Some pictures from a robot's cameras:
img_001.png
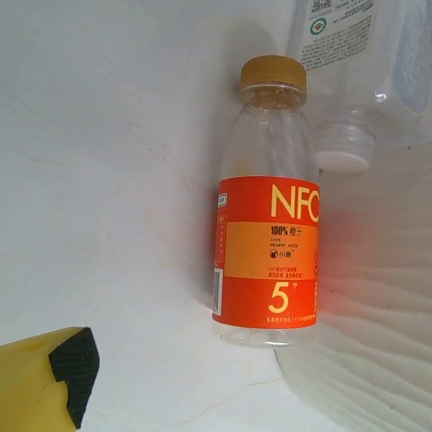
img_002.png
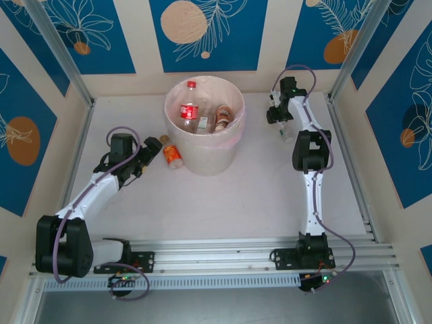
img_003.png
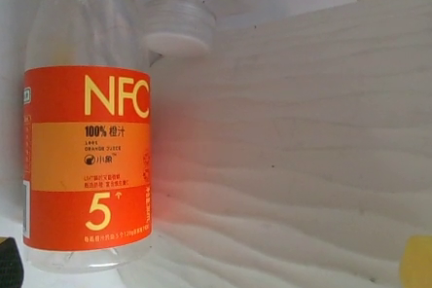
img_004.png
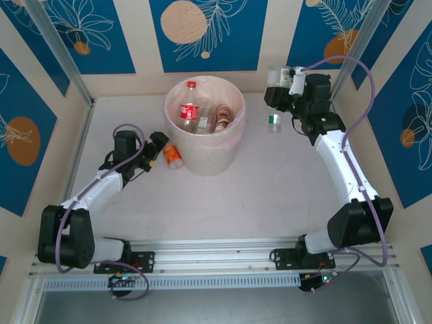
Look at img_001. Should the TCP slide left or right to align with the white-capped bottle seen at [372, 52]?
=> That's right.
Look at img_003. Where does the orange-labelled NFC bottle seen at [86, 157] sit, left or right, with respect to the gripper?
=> It's left for the orange-labelled NFC bottle seen at [86, 157].
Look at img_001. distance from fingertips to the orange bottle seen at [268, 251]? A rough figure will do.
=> roughly 9 centimetres
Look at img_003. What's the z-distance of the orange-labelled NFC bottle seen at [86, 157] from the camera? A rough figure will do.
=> It's about 15 centimetres away.
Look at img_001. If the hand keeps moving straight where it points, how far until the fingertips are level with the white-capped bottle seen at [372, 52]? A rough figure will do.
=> The white-capped bottle seen at [372, 52] is 16 centimetres ahead.
